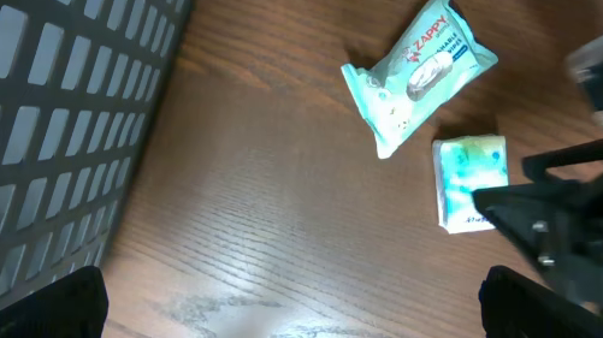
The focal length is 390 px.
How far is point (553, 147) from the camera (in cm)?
33.0
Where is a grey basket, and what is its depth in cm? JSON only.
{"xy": [43, 13], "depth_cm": 15.7}
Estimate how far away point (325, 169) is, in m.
0.345
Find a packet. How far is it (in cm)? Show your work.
Position in the image: (437, 59)
Edge pixels: (361, 115), (471, 31)
Size in pixels = sqrt((471 - 361)**2 + (115 - 31)**2) = 138 px
Actual size ~ 10.5 cm
Depth = focal length * actual size / size in pixels = 390 * 10.5 / 138 = 29.7 cm
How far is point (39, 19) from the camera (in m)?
0.155
